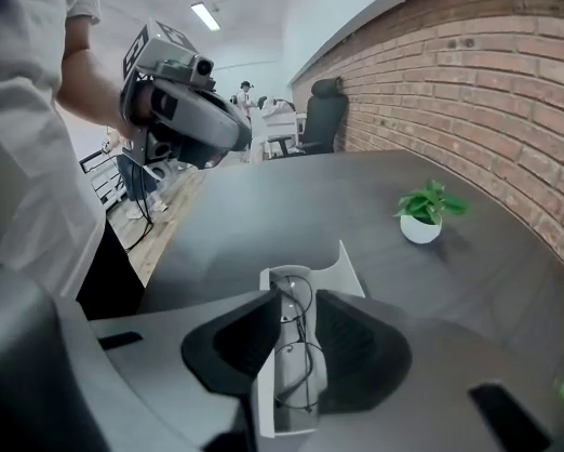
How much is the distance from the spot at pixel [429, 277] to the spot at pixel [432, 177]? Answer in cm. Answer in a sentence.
The estimated distance from the spot at pixel [432, 177] to the spot at pixel [429, 277] is 37.5 centimeters.
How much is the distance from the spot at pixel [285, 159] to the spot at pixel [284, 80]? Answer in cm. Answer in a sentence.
The estimated distance from the spot at pixel [284, 80] to the spot at pixel [285, 159] is 447.3 centimeters.
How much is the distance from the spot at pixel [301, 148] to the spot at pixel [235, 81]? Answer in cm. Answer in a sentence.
The estimated distance from the spot at pixel [235, 81] to the spot at pixel [301, 148] is 422.6 centimeters.
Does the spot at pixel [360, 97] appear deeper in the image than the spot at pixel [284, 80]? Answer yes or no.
No
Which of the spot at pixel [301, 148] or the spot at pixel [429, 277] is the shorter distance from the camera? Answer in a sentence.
Out of the spot at pixel [301, 148] and the spot at pixel [429, 277], closest to the camera is the spot at pixel [429, 277].
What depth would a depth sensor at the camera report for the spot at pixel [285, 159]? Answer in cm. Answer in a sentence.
The image puts the spot at pixel [285, 159] at a depth of 54.7 centimeters.
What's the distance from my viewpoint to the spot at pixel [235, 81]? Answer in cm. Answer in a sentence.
Seen from the camera, the spot at pixel [235, 81] lies at a depth of 330.2 centimeters.
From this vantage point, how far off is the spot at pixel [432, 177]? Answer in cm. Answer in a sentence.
Relative to the camera, the spot at pixel [432, 177] sits at a depth of 34.6 centimeters.
